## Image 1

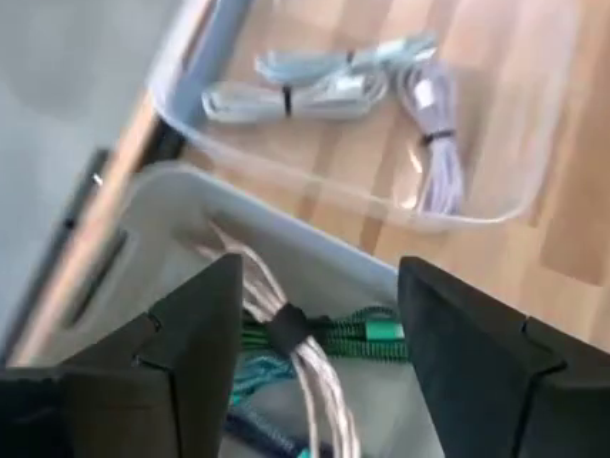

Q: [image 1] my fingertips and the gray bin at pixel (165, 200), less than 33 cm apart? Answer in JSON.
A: {"estimate": true}
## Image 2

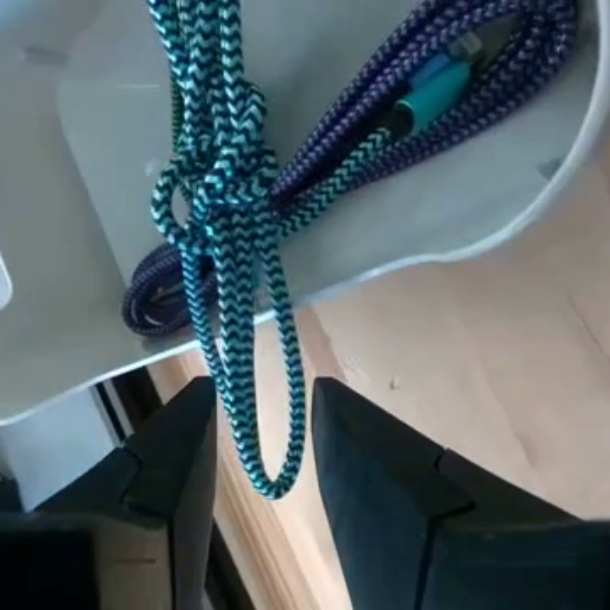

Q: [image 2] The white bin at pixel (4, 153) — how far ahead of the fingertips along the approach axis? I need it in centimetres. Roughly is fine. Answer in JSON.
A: {"estimate_cm": 12}
